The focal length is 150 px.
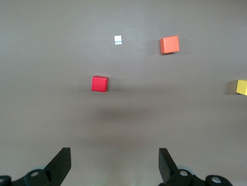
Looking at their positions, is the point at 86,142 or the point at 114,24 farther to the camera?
the point at 86,142

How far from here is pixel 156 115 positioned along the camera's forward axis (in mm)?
596

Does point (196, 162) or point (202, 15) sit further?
point (196, 162)

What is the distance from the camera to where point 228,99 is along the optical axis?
1.904ft

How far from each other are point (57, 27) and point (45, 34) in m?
0.051

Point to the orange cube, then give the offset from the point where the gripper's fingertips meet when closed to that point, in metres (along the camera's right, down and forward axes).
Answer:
(169, 45), offset (0.159, -0.224, 0.324)

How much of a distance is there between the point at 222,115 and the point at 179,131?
0.181m

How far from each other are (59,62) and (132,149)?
44.9cm

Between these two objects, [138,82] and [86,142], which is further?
[86,142]

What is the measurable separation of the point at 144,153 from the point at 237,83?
0.457 m

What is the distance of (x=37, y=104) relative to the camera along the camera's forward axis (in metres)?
0.582

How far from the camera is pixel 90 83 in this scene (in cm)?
56.3

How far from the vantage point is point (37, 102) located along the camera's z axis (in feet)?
1.900

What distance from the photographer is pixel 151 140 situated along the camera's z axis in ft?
2.041

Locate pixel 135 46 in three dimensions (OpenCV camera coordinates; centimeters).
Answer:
(4.0, -17.1, 53.0)

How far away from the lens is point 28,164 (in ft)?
2.128

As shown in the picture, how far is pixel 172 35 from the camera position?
522 mm

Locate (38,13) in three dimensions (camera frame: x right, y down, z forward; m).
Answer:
(-0.291, -0.274, 0.502)
